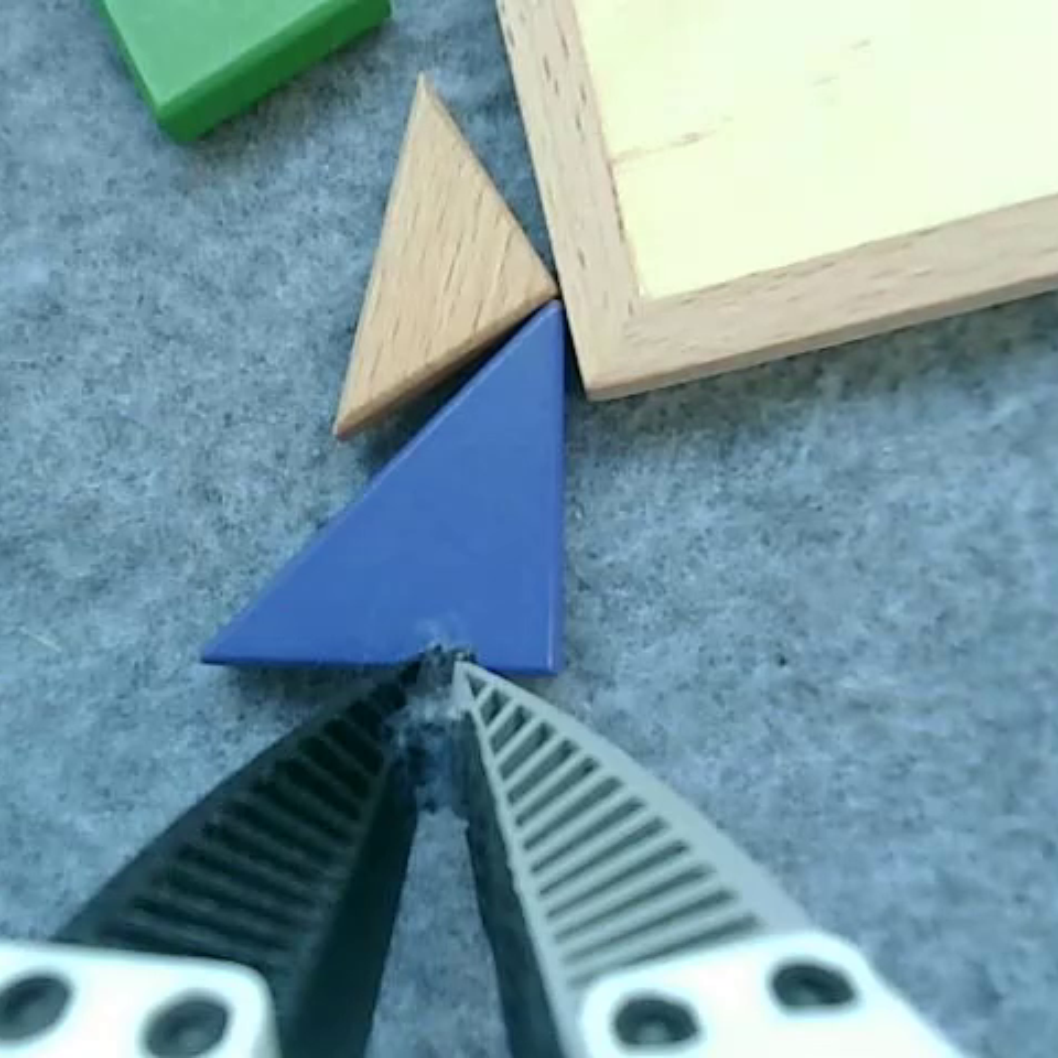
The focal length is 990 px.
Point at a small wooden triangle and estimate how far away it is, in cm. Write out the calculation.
Pixel: (459, 276)
Endpoints: (377, 255), (550, 297)
Apparent size = √((550 - 377)² + (297 - 255)²) = 178 px
Actual size ≈ 2.3 cm
Depth = focal length × actual size / apparent size = 990 × 2.3 / 178 = 12.8 cm
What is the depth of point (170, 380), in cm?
13.9
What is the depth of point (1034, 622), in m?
0.12
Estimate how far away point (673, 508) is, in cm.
12.7
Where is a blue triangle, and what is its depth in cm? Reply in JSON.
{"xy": [446, 556], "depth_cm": 12.2}
